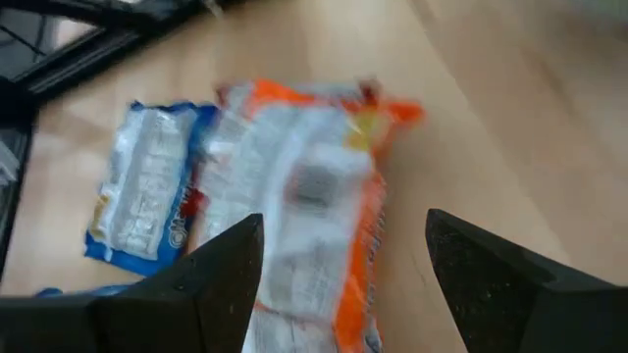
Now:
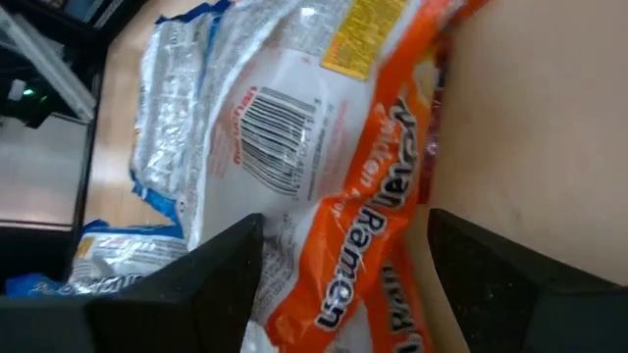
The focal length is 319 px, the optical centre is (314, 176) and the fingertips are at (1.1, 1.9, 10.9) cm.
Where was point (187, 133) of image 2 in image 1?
[171, 205]
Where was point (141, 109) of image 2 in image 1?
[115, 179]
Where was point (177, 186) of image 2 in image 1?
[157, 249]
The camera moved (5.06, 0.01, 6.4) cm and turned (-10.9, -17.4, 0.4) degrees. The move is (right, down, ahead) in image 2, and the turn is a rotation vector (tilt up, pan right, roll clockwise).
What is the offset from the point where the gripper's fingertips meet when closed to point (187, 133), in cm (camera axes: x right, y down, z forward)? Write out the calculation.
Match in image 1: (171, 205)
Lens distortion: small
With the camera's turn undone = (171, 205) rotated by (10.9, 17.4, -0.4) degrees = (276, 144)
Parallax in x = 276 − 187 = 89 px
Pixels from centre = 276 − 314 = -38 px
Depth = (focal length × move right − pixels from centre × move ahead) / parallax = (319 × 5.06 − (-38) × 6.4) / 89 = (1614.14 − (-243.2)) / 89 = 1857.34 / 89 = 20.9 cm
Right of the camera = (x − centre x) × depth / focal length = (187 − 314) × 20.9 / 319 = -8.3 cm
Down from the camera = (y − centre y) × depth / focal length = (133 − 176) × 20.9 / 319 = -2.8 cm
From the fingertips = (right, down, depth) − fingertips = (-8.3, -2.8, 20.9) − (1.1, 1.9, 10.9) = (-9.4, -4.7, 10.0) cm
Would the fingertips close on that exact spot? no
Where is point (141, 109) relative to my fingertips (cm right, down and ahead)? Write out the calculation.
Match in image 1: (115, 179)
Lens distortion: small
With the camera's turn undone = (115, 179) rotated by (10.9, 17.4, -0.4) degrees = (229, 122)
Parallax in x = 229 − 141 = 88 px
Pixels from centre = 229 − 314 = -85 px
Depth = (focal length × move right − pixels from centre × move ahead) / parallax = (319 × 5.06 − (-85) × 6.4) / 88 = (1614.14 − (-544)) / 88 = 2158.14 / 88 = 24.5 cm
Right of the camera = (x − centre x) × depth / focal length = (141 − 314) × 24.5 / 319 = -13.3 cm
Down from the camera = (y − centre y) × depth / focal length = (109 − 176) × 24.5 / 319 = -5.1 cm
From the fingertips = (right, down, depth) − fingertips = (-13.3, -5.1, 24.5) − (1.1, 1.9, 10.9) = (-14.4, -7.0, 13.6) cm
Would the fingertips close on that exact spot? no
